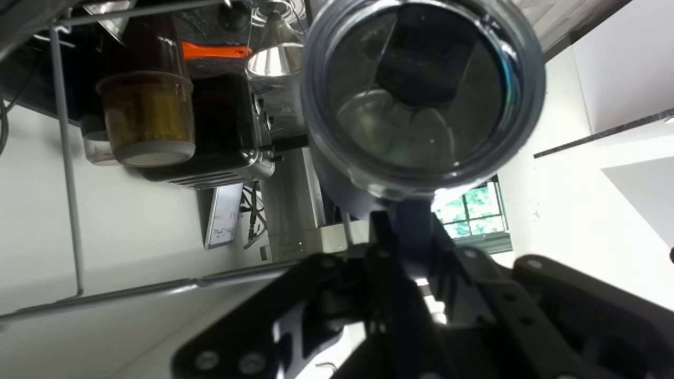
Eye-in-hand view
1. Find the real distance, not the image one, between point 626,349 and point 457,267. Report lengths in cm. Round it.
5
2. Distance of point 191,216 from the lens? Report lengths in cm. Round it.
106
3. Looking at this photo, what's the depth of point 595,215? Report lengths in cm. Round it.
357
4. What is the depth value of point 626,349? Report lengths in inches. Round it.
4
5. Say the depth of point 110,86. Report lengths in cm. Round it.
47
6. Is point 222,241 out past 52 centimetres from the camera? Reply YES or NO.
YES
